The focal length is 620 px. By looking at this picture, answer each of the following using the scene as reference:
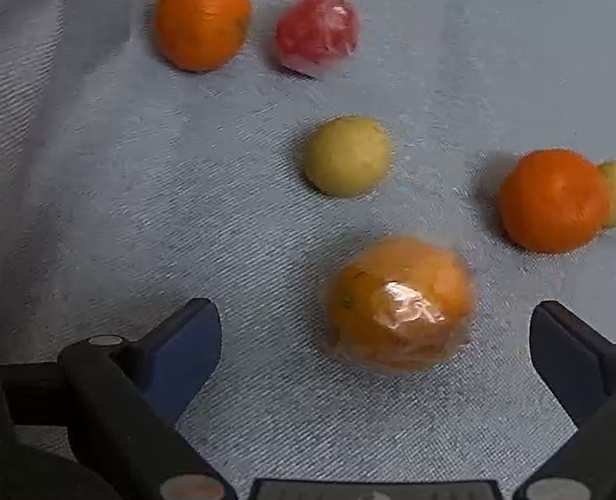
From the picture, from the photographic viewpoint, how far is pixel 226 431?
168 millimetres

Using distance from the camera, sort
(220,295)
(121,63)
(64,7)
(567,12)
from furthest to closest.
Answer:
(567,12)
(121,63)
(220,295)
(64,7)

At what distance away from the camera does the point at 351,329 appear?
164 mm

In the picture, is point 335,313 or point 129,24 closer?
point 335,313

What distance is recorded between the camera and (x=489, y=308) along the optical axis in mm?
198

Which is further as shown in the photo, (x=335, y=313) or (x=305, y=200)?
(x=305, y=200)

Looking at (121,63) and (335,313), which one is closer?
(335,313)

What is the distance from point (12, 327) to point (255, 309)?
0.235 ft

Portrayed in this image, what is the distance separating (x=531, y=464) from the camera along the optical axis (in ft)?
0.59

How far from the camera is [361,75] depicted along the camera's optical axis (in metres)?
0.23

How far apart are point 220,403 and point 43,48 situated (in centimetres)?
10.8

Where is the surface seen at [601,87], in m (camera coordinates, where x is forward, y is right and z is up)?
(0.249, 0.130, 0.070)

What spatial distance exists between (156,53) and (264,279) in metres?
0.09

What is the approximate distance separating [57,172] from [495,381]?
0.498 feet

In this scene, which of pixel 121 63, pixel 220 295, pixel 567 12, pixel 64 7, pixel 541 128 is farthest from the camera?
pixel 567 12

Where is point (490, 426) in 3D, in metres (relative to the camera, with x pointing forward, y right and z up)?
(0.182, 0.055, -0.056)

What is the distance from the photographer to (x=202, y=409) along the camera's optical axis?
17.0 centimetres

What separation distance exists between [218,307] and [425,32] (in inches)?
5.56

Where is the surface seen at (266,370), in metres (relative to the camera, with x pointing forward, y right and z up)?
(0.178, -0.012, -0.035)

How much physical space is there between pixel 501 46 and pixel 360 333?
153 mm

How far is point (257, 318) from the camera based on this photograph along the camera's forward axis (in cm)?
18.4

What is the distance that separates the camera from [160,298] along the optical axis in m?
0.18

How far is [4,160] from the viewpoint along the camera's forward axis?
0.14 meters
